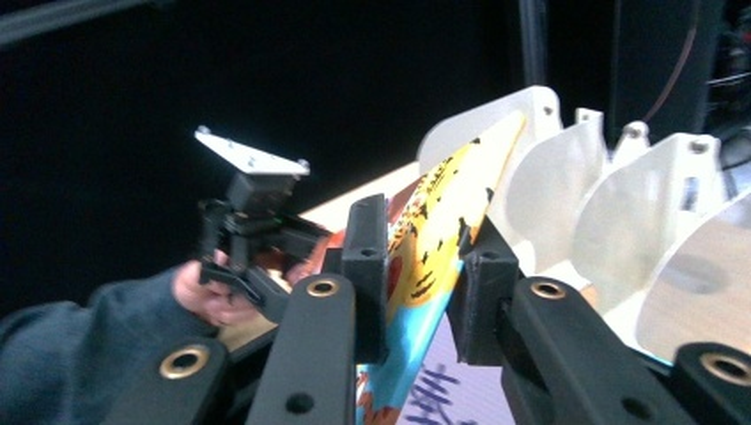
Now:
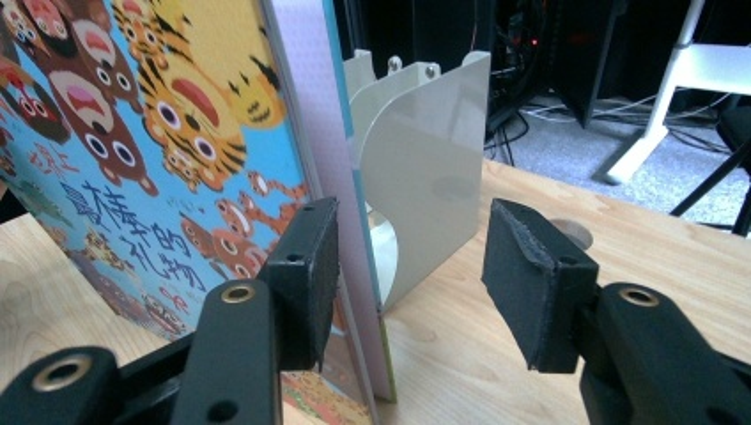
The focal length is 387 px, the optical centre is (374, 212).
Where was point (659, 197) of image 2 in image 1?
out of view
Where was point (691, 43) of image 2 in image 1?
out of view
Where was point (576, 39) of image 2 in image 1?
out of view
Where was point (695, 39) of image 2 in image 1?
out of view
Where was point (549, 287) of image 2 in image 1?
on the gripper
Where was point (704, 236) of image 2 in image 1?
out of view
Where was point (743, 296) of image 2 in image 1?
out of view
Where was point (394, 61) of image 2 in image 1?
[635, 127]
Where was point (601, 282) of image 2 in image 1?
out of view
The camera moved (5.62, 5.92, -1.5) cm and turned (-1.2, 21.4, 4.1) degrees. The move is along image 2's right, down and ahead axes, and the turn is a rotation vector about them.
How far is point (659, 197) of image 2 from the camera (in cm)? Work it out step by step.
Match in image 1: out of view, so can't triangulate
Depth ≈ 132.7 cm
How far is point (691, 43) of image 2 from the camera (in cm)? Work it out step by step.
Match in image 1: out of view, so can't triangulate
Depth ≈ 134.8 cm
